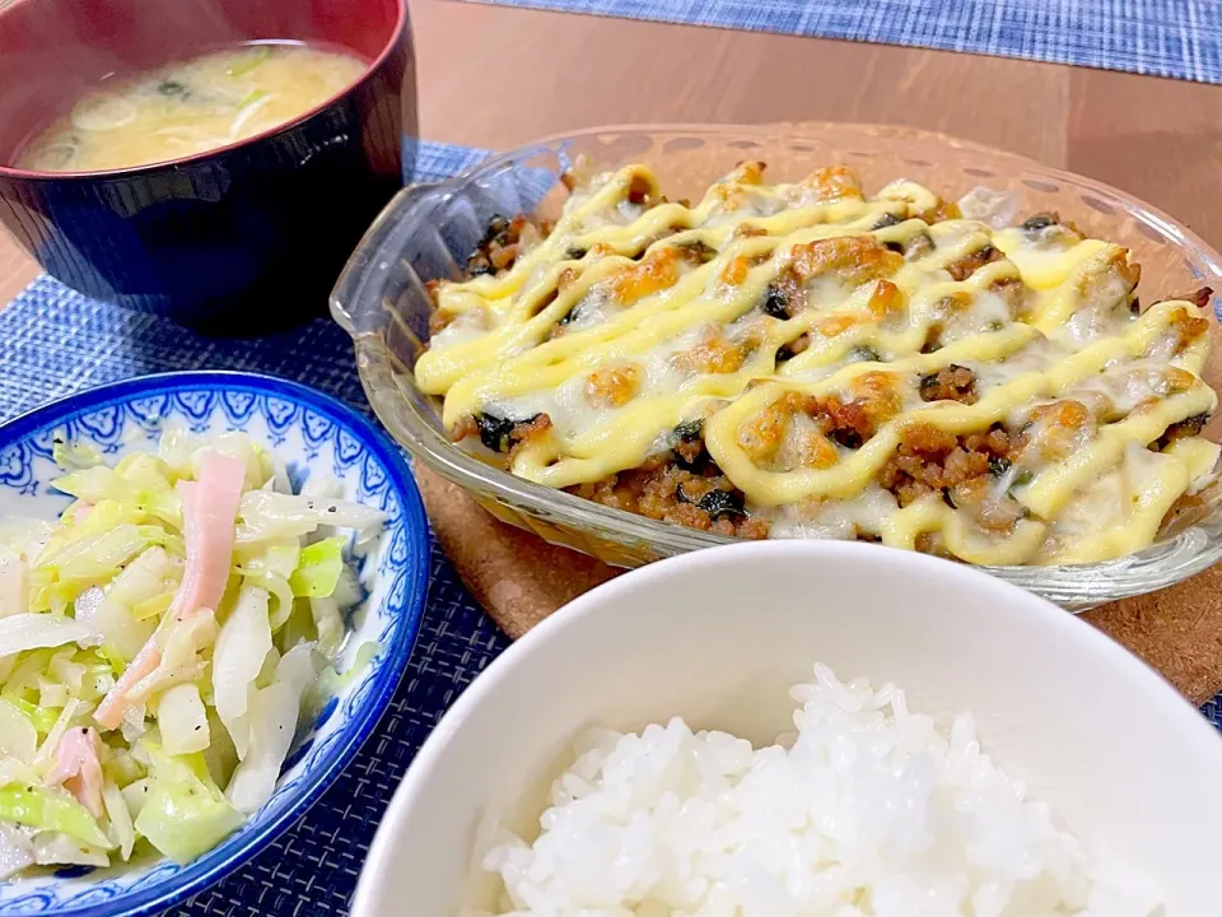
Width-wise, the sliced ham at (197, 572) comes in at 8 mm.
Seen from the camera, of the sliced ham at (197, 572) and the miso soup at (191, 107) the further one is the miso soup.
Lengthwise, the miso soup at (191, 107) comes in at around 89 mm.
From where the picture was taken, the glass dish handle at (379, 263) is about 340 mm away.
